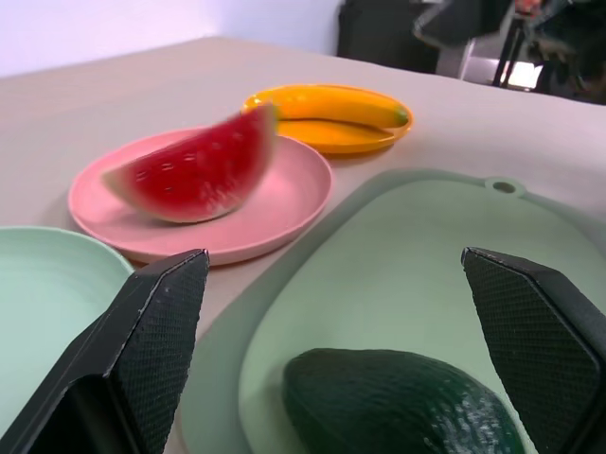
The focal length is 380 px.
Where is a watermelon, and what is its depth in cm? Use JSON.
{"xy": [199, 179], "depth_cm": 25.7}
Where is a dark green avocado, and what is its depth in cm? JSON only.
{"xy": [373, 411], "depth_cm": 10.6}
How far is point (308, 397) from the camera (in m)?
0.124
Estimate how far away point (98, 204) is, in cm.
27.6
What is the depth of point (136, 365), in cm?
6.2
